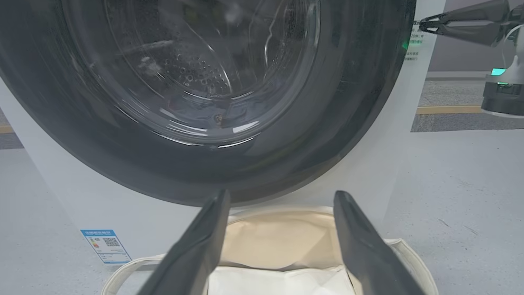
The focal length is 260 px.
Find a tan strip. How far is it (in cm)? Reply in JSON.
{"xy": [457, 108], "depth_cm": 108.7}
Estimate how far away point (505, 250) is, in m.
0.62
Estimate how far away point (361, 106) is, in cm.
32.0
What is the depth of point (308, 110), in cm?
34.1
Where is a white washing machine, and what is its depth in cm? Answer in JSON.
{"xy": [184, 91], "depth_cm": 42.9}
